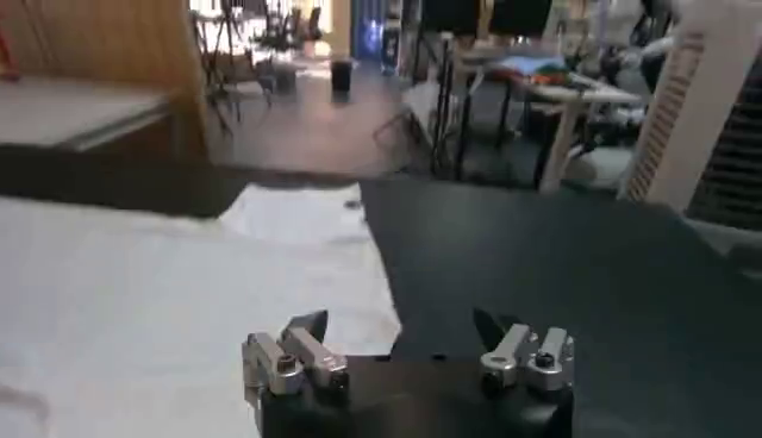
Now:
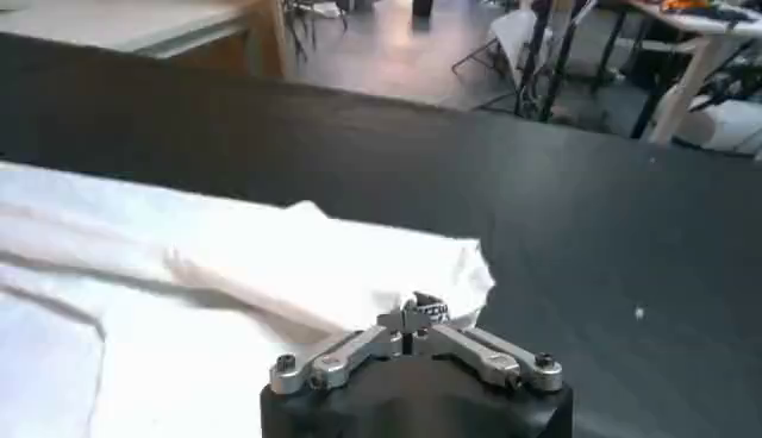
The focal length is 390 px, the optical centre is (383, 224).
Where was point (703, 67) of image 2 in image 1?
[567, 127]
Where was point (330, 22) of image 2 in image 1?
[254, 100]
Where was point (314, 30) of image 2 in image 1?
[239, 109]
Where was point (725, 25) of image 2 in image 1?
[576, 93]
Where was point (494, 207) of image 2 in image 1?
[392, 254]
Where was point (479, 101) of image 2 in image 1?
[398, 164]
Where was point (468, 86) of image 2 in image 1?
[387, 151]
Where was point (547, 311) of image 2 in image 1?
[431, 328]
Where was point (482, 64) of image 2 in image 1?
[399, 131]
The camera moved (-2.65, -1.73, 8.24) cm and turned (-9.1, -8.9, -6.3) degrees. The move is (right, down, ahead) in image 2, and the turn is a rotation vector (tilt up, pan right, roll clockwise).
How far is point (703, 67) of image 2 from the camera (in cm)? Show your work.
Same point in image 1: (567, 127)
Lens distortion: small
Corrected for the turn = (567, 127) rotated by (9.1, 8.9, 6.3) degrees = (676, 73)
Disparity in x = 676 - 703 = -27 px
Pixels from centre = 676 - 383 = 293 px
Depth = (focal length × move right - pixels from centre × move ahead) / disparity = (390 × (-2.65) - 293 × 8.24) / (-27) = (-1033.5 - 2414.32) / (-27) = -3447.82 / (-27) = 127.7 cm
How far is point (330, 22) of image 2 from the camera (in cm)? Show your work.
Same point in image 1: (254, 100)
Lens distortion: small
Corrected for the turn = (254, 100) rotated by (9.1, 8.9, 6.3) degrees = (330, 23)
Disparity in y = 23 - 22 = 1 px, too small to triangulate
Depth by eye ≈ 437.2 cm
